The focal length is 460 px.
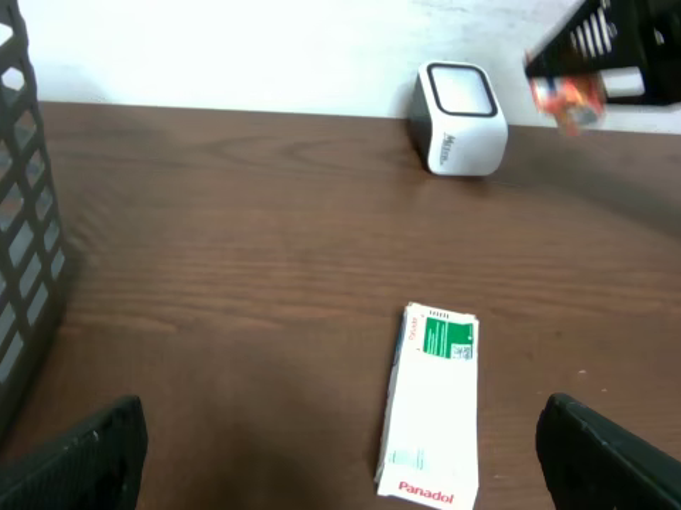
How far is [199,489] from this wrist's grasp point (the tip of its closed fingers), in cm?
19.2

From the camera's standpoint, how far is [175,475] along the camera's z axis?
0.818 ft

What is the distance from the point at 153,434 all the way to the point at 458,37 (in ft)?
1.74

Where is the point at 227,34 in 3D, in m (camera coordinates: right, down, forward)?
(-0.129, -0.252, 0.525)

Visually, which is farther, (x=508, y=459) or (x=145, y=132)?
(x=145, y=132)

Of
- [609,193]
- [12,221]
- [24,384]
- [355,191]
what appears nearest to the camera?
[12,221]

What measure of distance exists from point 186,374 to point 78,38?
0.43m

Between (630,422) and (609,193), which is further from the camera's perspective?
(609,193)

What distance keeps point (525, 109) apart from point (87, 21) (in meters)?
0.55

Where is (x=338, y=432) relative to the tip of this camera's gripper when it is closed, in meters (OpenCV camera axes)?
(-0.001, 0.074, 0.184)

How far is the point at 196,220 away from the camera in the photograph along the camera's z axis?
0.41m

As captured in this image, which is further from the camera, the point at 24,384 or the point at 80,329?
the point at 80,329

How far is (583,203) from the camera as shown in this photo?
0.51m

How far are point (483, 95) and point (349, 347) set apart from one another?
13.48 inches

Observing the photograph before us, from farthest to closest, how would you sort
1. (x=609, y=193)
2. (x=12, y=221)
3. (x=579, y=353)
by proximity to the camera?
(x=609, y=193) > (x=579, y=353) > (x=12, y=221)

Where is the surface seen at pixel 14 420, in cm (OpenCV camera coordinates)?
(-18.6, 9.4, 26.0)

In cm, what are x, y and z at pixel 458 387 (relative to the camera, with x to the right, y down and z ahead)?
(7.4, 8.3, 28.8)

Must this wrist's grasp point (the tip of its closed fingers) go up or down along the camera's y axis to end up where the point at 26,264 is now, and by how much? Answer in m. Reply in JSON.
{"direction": "up", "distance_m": 0.029}

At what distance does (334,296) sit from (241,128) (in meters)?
0.28

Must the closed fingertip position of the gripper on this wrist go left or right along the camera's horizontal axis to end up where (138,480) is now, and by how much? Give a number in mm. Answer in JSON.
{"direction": "left", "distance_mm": 41}

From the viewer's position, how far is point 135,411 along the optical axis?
0.09 metres

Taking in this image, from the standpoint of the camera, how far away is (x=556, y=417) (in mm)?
87

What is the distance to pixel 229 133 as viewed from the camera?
0.53 meters

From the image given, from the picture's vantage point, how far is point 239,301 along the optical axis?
0.35 metres

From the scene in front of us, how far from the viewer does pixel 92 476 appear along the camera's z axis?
0.08 metres

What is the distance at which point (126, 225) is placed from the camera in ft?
1.29

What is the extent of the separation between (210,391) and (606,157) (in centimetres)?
58.0
